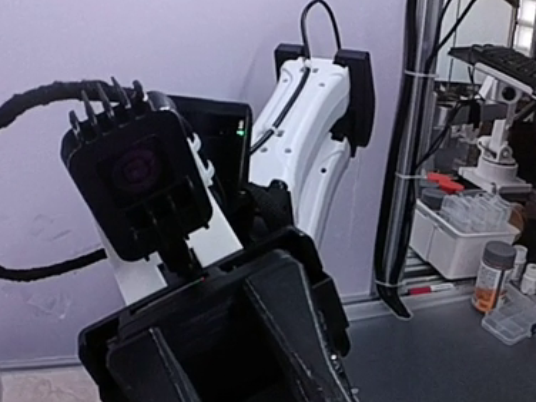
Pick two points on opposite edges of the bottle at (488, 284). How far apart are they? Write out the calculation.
Physical span ≈ 11.5 cm
Endpoints: (480, 311), (503, 242)
Apparent span = √((503 - 480)² + (311 - 242)²) = 73 px
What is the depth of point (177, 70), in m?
0.561
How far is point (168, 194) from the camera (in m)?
0.145
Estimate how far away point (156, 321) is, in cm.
16.2
